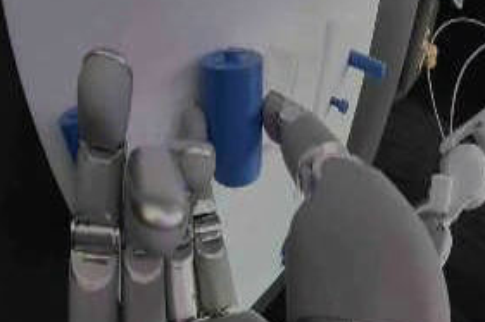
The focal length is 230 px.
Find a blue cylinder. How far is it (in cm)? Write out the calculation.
Position in the image: (233, 112)
Edge pixels: (204, 117), (261, 117)
Apparent size = 261 - 204 = 57 px
True size: about 3.0 cm
Depth = focal length * true size / apparent size = 230 * 3.0 / 57 = 12.1 cm
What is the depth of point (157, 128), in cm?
11.8
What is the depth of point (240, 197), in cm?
19.6
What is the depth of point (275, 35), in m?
0.15
